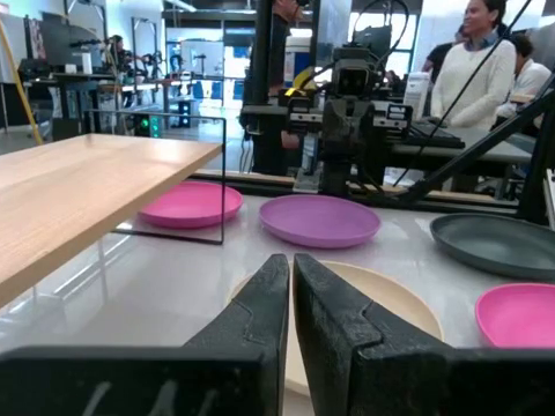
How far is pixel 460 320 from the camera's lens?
408 mm

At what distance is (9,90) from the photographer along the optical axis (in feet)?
15.927

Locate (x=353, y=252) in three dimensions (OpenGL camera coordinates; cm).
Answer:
(10.9, -6.5, -55.3)

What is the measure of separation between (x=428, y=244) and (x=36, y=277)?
0.549 metres

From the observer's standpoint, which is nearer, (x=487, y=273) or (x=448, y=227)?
(x=487, y=273)

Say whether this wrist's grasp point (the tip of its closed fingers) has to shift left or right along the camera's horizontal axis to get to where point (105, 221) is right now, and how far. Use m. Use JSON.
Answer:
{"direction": "left", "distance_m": 0.115}

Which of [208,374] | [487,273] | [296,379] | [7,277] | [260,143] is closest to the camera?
[208,374]

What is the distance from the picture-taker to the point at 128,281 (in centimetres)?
43.7

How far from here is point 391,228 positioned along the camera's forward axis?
2.141 ft

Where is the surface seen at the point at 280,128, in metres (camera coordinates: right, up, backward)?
(0.006, 0.233, -1.108)

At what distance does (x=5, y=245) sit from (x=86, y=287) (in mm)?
252

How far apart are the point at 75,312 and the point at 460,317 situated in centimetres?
40.8

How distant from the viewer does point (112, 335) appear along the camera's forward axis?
0.343 metres

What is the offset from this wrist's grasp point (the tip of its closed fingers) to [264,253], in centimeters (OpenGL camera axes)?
(-2.3, -4.4, -41.9)

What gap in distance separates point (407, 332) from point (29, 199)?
278mm

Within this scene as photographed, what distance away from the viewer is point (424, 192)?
0.749 m

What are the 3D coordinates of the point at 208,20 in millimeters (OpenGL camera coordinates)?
(-807, 2187, -4319)

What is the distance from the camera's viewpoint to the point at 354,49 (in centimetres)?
60.7

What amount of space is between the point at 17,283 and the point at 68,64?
4.129 meters

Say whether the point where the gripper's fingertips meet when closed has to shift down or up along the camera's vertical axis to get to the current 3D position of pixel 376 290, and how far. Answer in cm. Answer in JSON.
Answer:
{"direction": "down", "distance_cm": 7.1}

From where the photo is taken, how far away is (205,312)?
15.25 inches

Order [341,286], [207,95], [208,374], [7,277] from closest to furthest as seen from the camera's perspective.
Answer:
[208,374] → [341,286] → [7,277] → [207,95]

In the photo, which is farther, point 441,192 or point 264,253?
point 441,192

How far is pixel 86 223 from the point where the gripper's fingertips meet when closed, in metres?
0.168

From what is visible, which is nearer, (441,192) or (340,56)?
(340,56)

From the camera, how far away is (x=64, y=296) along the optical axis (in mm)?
397

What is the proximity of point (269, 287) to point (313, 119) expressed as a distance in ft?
1.738
